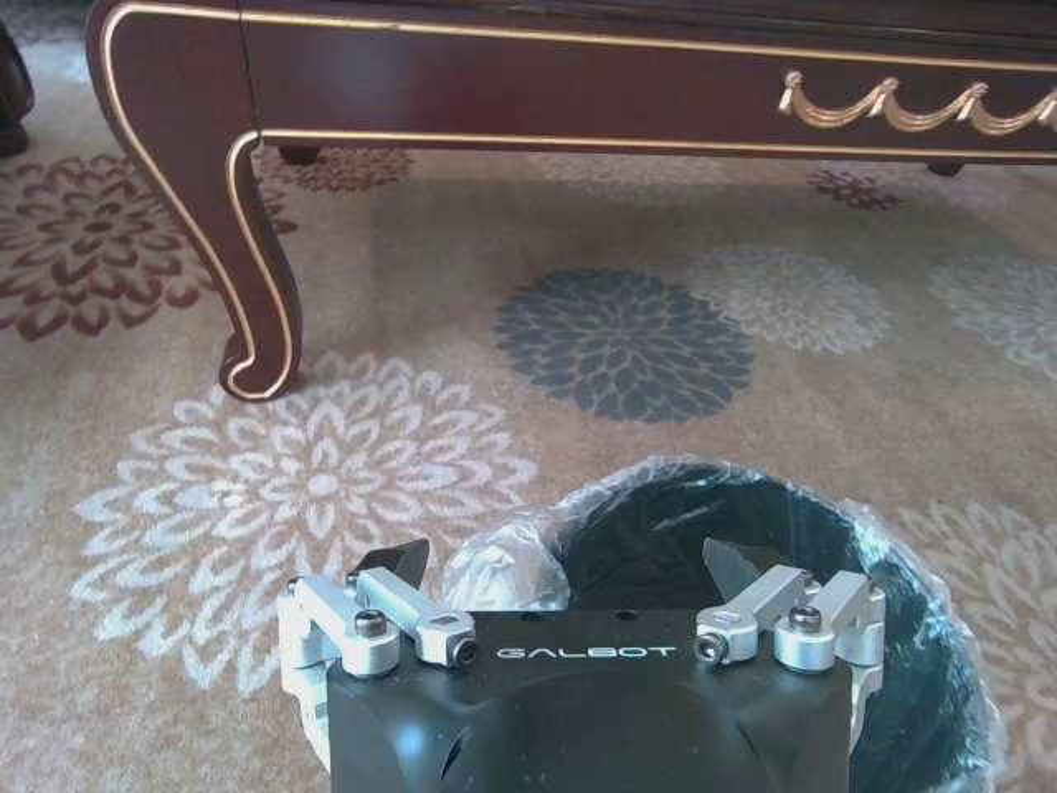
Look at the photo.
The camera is 538 millimeters above the floor.
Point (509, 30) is 405 millimeters above the floor.
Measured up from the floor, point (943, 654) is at 251 millimeters.
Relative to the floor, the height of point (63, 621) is 0 millimeters.
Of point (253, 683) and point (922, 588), point (922, 588) is higher.
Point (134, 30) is 388 millimeters above the floor.
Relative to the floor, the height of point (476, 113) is 334 millimeters.
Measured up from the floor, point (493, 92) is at 353 millimeters.
